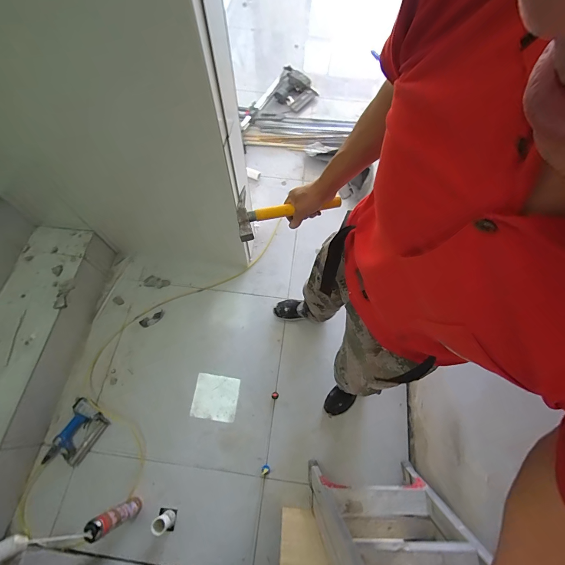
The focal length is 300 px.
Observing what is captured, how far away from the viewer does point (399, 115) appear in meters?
0.273

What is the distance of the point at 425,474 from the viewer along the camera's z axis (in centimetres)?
112.0

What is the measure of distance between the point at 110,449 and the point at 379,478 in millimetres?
1123

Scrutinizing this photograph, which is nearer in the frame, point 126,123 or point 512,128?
point 512,128

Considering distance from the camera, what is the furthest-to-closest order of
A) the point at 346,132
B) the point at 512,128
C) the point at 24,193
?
the point at 346,132 > the point at 24,193 > the point at 512,128

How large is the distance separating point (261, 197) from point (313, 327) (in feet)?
2.932

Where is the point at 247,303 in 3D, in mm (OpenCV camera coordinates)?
(-183, 107, 1556)

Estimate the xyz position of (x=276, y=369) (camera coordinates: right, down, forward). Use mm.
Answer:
(-28, 408, 1419)

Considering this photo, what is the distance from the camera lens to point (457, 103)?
0.216 metres

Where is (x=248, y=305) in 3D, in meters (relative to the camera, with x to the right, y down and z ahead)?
(-0.178, 0.117, 1.550)

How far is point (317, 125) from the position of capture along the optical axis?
84.58 inches

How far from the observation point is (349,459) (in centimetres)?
123.6

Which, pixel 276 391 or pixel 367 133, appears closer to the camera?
pixel 367 133

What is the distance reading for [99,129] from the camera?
46.07 inches

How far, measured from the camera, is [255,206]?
183.8 cm

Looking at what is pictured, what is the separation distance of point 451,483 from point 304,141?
1.980 m

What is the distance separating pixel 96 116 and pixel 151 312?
0.870m

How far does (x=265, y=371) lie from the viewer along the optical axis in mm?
1417

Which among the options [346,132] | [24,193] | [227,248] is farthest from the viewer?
[346,132]

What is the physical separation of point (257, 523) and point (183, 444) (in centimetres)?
43.3

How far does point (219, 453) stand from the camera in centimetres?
128.2

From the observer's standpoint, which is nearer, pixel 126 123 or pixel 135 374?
pixel 126 123

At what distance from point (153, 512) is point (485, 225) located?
1.512 metres
